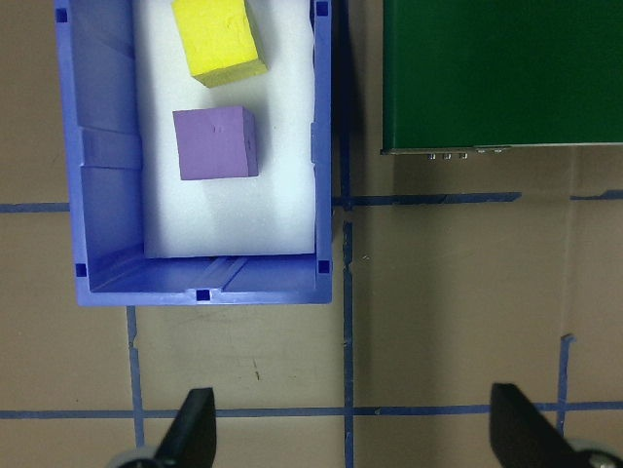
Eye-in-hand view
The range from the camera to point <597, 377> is 19.6 in.
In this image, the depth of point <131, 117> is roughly 16.9 in.
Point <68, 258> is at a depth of 19.6 in.
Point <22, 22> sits 18.3 in from the camera.
